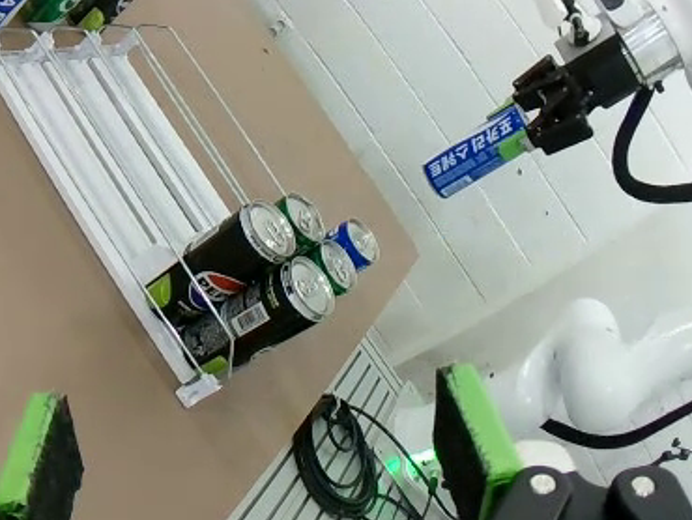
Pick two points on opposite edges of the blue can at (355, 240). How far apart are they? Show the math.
Actual size ≈ 5.1 cm
Endpoints: (340, 223), (373, 261)
Size in the image = √((373 - 340)² + (261 - 223)²) = 50 px
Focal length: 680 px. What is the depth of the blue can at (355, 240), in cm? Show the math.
Distance from the camera = focal length · actual size / size in the image = 680 · 5.1 / 50 = 69.4 cm
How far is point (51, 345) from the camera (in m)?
0.493
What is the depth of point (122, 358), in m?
0.543
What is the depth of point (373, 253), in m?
0.675
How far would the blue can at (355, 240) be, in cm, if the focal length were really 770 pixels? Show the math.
Distance from the camera = focal length · actual size / size in the image = 770 · 5.1 / 50 = 78.5 cm
